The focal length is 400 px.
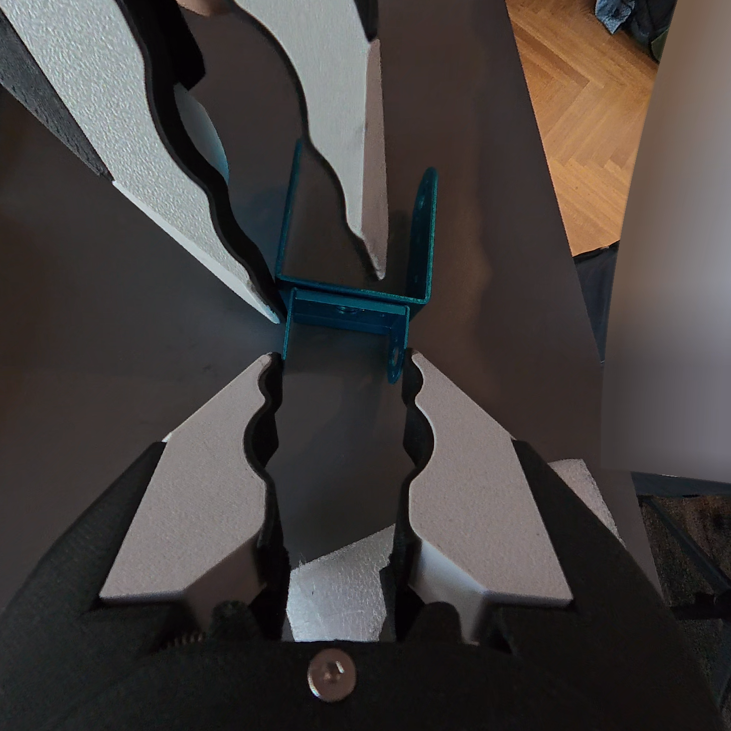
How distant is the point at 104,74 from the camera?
0.098m

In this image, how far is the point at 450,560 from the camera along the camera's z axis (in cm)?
6.6

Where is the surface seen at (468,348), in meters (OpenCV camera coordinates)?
(0.044, -0.006, 0.176)

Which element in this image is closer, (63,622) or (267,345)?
(63,622)

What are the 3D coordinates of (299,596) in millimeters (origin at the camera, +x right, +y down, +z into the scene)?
(-22, 78, 129)

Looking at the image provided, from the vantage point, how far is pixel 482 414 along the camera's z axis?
0.336 feet

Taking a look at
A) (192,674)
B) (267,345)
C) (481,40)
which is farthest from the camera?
(481,40)

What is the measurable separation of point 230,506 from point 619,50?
2791mm

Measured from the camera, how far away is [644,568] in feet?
0.536

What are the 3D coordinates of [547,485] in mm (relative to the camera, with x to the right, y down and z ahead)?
(37, 25, 82)

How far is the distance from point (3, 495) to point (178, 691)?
0.398 ft

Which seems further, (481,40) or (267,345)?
(481,40)

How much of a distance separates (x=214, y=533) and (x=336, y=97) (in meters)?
0.104

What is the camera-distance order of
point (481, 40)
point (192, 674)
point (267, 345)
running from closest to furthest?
point (192, 674)
point (267, 345)
point (481, 40)

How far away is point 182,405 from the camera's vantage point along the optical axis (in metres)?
0.142

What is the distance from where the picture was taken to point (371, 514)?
0.146 metres

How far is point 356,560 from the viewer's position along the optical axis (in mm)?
136

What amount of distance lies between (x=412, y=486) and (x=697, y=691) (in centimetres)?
4.7

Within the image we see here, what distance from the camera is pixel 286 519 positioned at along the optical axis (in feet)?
0.456

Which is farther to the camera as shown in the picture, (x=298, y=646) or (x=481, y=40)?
(x=481, y=40)

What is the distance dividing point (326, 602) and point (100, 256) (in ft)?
0.492

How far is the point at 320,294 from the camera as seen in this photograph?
0.142 metres

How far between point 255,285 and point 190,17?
15.3cm
